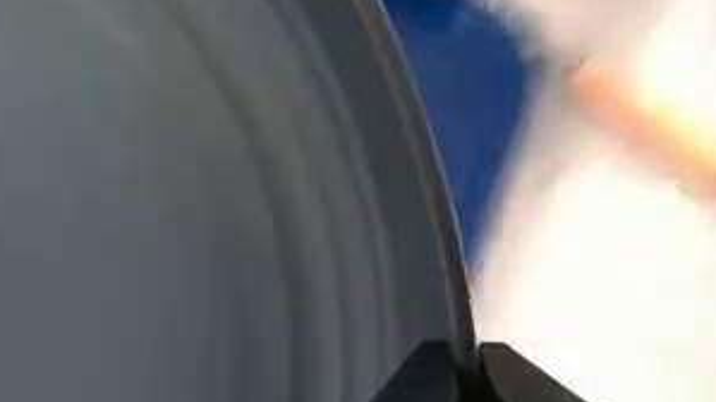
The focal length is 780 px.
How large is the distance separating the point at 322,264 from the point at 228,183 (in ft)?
0.072

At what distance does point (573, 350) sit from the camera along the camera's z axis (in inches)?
17.02

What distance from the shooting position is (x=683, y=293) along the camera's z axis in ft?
1.453

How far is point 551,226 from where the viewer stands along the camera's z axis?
0.470m

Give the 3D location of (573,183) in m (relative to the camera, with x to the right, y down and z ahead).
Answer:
(0.135, -0.011, 0.482)

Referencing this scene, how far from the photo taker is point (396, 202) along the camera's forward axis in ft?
0.420

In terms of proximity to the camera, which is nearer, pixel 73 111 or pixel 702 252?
pixel 73 111

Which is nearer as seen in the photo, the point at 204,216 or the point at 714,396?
the point at 204,216

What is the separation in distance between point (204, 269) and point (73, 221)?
0.026 metres

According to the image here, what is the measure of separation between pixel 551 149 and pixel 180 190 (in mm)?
389

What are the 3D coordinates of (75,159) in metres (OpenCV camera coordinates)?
(-0.051, -0.007, 0.142)

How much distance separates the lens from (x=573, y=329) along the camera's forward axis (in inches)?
17.26

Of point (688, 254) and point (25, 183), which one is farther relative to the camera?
point (688, 254)

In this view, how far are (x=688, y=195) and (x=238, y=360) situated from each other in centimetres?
40.5

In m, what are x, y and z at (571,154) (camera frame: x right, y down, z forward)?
(0.136, -0.029, 0.492)

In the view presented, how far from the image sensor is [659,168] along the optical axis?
0.482 m

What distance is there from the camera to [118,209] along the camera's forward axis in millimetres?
141

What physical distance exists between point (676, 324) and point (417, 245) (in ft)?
1.178

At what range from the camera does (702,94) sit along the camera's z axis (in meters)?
0.505

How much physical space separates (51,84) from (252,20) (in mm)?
40

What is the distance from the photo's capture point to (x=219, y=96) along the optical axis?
136mm
